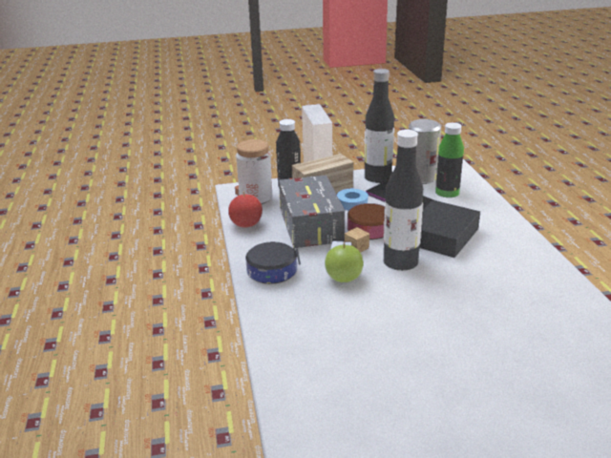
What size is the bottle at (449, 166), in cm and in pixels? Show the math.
Actual size ≈ 15.0 cm
Endpoints: (447, 197), (453, 123)
Apparent size = √((453 − 447)² + (197 − 123)²) = 74 px
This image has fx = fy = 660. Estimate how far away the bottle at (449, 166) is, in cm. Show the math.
Depth = focal length × actual size ÷ apparent size = 660 × 15.0 ÷ 74 = 133.8 cm
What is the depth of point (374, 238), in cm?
117.6
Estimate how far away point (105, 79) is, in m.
4.41
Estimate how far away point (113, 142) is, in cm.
340.7
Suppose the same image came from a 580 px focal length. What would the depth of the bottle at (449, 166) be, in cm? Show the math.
Depth = focal length × actual size ÷ apparent size = 580 × 15.0 ÷ 74 = 117.6 cm
